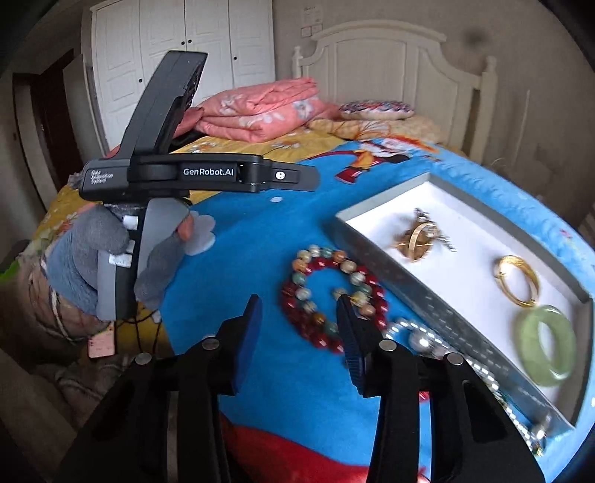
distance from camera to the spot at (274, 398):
11.6 centimeters
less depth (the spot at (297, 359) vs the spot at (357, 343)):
The spot at (357, 343)
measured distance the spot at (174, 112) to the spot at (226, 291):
14.1 centimeters
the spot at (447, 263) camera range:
18.0 centimeters
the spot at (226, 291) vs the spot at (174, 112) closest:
The spot at (174, 112)
